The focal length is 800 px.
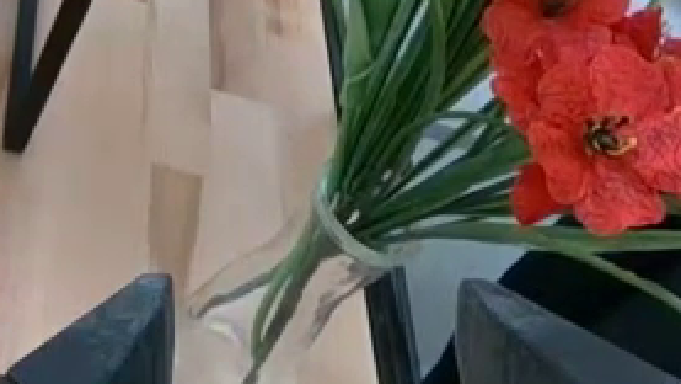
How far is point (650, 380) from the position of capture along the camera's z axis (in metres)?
0.079

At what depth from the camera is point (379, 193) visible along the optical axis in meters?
0.267

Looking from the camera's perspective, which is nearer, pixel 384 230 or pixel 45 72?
pixel 384 230

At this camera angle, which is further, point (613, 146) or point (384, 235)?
point (384, 235)

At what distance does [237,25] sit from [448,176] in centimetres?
33.0

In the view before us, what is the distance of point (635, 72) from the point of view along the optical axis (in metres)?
0.173

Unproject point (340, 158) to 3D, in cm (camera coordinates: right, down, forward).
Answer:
(-0.1, -1.1, 26.8)

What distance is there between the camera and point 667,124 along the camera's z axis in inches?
6.64

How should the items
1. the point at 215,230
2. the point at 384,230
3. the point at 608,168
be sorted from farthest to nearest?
the point at 215,230 → the point at 384,230 → the point at 608,168

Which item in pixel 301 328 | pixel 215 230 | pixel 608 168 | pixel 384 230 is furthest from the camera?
pixel 215 230

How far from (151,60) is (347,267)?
0.821 feet

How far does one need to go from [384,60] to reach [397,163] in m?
0.037

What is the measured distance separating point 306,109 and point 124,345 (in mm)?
455

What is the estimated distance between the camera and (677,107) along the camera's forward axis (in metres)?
0.171

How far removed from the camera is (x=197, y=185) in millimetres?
443

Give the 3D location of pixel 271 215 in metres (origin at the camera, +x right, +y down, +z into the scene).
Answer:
(-0.041, 0.013, 0.461)

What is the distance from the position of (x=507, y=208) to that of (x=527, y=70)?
0.170ft

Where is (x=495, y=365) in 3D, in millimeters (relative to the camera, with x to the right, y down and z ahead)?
(18, 20, 95)

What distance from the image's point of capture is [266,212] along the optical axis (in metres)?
0.460

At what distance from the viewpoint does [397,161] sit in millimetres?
256

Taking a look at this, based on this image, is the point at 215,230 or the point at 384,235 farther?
the point at 215,230

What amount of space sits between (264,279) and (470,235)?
0.345ft

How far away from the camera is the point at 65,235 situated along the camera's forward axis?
378 millimetres
